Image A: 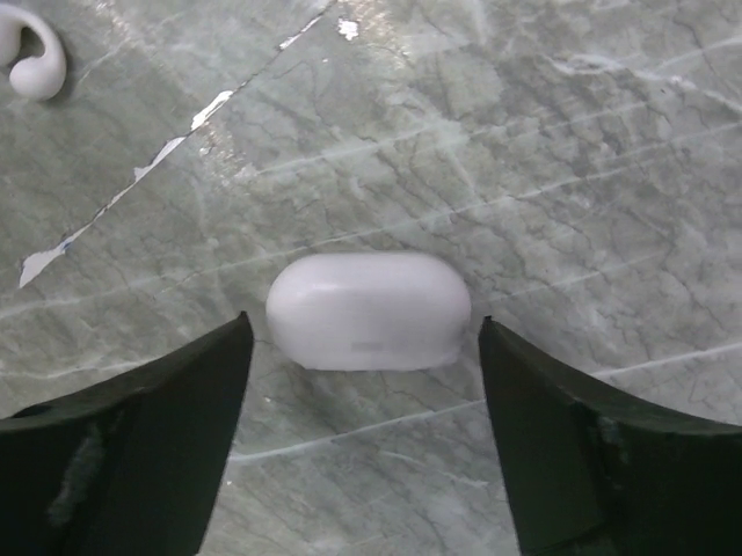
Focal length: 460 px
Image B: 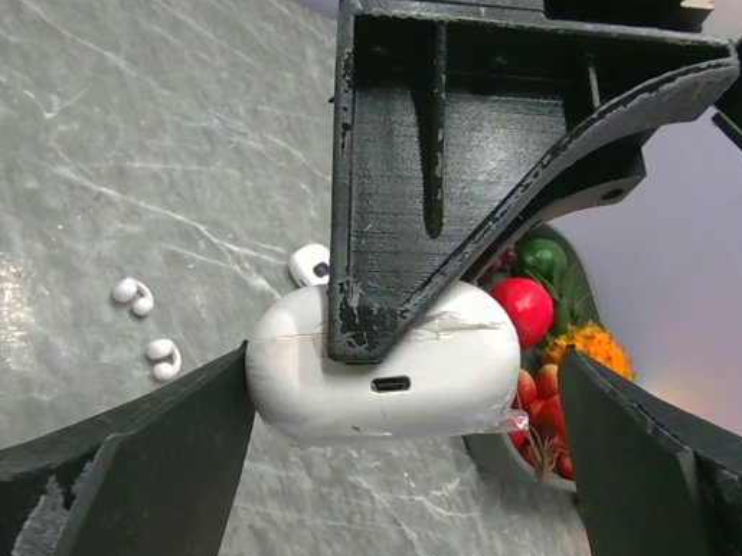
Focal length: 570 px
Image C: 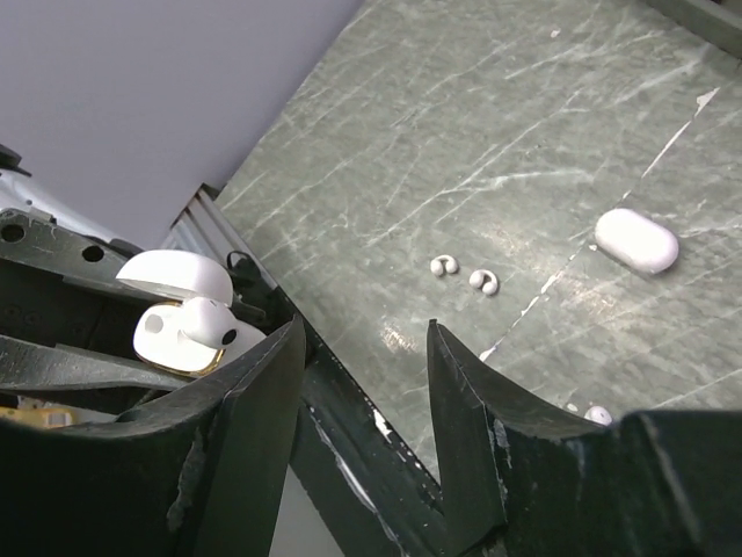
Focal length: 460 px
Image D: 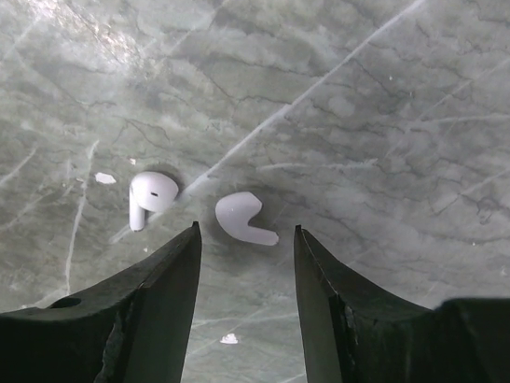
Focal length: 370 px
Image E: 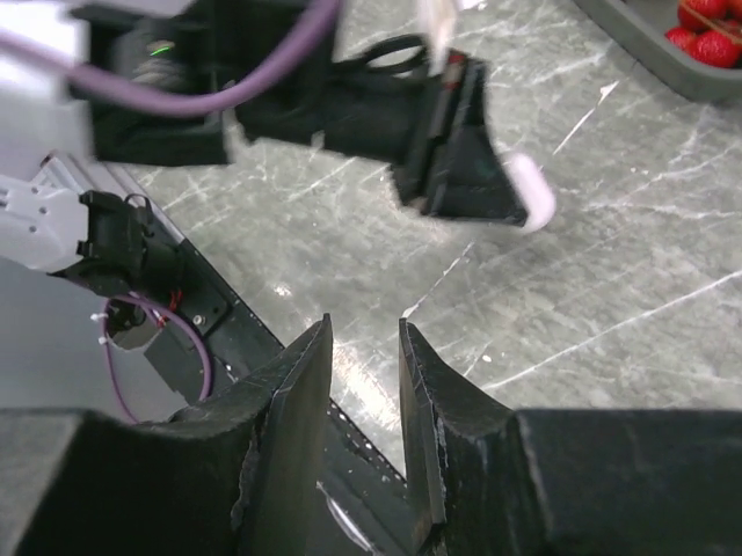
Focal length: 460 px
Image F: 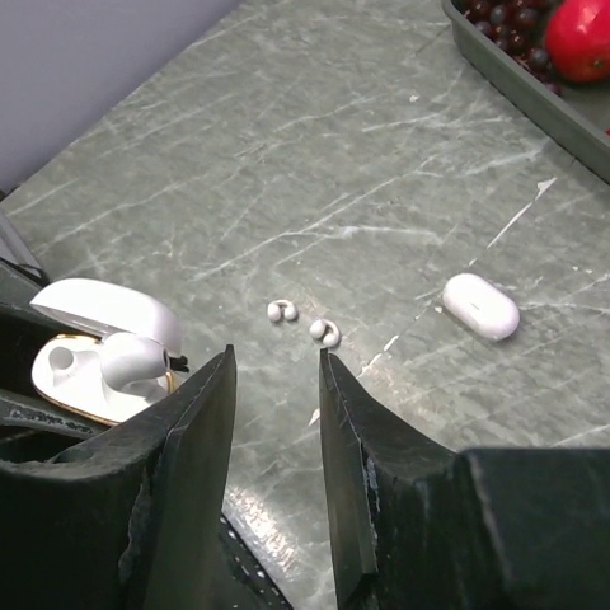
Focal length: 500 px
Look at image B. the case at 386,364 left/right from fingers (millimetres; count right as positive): -3
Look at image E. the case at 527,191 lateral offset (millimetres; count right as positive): +110
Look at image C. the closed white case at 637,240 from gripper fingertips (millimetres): 311
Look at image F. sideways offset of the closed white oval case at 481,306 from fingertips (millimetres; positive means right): +159
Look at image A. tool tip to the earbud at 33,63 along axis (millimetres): 58
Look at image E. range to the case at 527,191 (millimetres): 326
